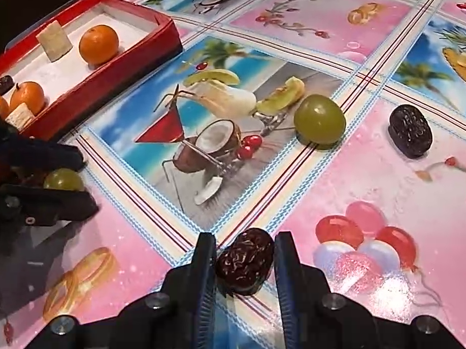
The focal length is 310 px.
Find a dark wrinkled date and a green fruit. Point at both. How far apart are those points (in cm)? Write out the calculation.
Dark wrinkled date: pixel (244, 264), depth ≈ 11.5 cm
Green fruit: pixel (318, 117), depth ≈ 14.5 cm
Gap across the image ≈ 7.0 cm
Depth gap = 14.5 - 11.5 = 3.0 cm
Distance = sqrt(gap across the image^2 + depth gap^2) = sqrt(7.0^2 + 3.0^2) = 7.6 cm
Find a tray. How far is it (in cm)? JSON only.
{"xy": [75, 90], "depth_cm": 18.5}
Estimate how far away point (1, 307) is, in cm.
12.6
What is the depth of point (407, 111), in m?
0.14
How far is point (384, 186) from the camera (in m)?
0.14
